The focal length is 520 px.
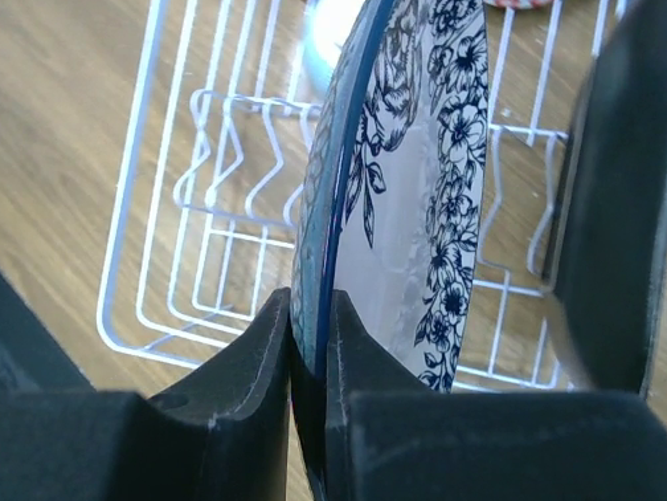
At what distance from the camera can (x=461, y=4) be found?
20.6 cm

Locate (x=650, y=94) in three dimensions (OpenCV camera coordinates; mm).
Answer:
(109, -53, 175)

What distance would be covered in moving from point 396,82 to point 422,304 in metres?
0.117

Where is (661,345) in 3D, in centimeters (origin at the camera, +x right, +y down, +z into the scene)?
(22.7, 6.6, 35.9)

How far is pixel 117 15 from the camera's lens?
0.462m

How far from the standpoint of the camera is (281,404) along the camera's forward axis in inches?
4.32

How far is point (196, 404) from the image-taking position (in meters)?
0.071

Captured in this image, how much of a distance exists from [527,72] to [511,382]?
227 millimetres

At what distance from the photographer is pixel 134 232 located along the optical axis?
1.497ft

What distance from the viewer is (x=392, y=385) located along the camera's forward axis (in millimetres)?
81

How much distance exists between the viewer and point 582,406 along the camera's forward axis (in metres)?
0.033

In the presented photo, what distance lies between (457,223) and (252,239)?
199 mm

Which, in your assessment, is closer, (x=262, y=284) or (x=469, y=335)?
(x=469, y=335)

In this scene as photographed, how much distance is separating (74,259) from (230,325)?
0.537 feet

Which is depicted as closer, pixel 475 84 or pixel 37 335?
pixel 475 84

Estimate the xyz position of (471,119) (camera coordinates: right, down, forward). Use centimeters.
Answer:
(7.0, -6.6, 26.0)

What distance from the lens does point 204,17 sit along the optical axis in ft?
1.449

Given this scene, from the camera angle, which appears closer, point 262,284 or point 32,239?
point 262,284

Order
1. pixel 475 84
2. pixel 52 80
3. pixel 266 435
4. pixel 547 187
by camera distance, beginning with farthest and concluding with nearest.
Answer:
pixel 52 80
pixel 547 187
pixel 475 84
pixel 266 435

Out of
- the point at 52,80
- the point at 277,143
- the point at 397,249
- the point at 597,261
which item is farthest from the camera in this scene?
the point at 52,80

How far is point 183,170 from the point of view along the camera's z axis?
0.446 m

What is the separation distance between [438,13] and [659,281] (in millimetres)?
125

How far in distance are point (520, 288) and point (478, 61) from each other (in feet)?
0.626
